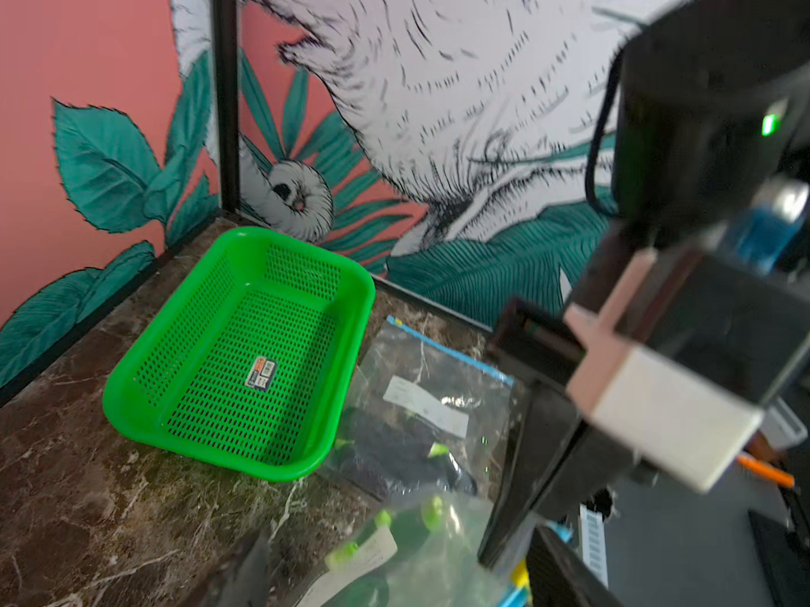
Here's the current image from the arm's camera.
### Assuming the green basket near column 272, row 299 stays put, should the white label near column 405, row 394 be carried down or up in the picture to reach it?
Up.

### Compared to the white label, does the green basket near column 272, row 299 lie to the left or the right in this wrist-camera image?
Left.

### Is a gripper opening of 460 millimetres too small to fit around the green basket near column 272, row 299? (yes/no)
No.

